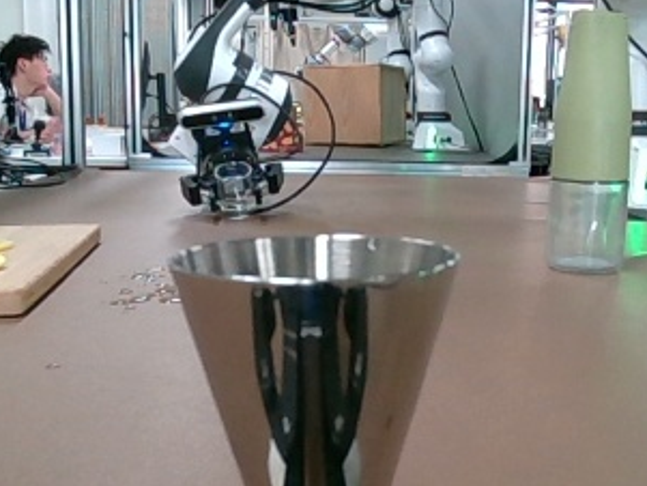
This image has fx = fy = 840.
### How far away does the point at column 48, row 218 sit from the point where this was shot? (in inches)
Around 42.3 in

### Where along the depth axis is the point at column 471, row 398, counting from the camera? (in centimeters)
Around 40.9 cm

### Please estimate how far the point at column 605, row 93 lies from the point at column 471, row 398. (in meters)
Around 0.418 m

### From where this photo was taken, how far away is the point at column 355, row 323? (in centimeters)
Around 11.7 cm

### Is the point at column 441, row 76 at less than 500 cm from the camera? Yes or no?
Yes

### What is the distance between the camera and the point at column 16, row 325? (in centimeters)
Around 54.1 cm

